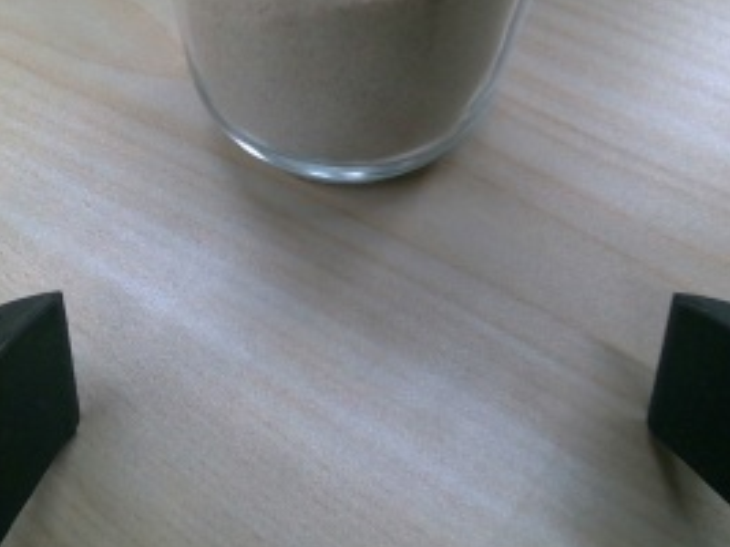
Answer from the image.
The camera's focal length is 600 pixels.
What's the camera depth reading for the surface at (616,515)? Answer in a sentence.
It's roughly 12.2 cm from the lens.
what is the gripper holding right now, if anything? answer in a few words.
nothing
If I'm looking through this camera, how far away is the jar @ (351,42)? Answer in a sentence.
It's 10.8 cm away.
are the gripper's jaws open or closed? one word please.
open
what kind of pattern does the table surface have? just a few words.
light wood grain
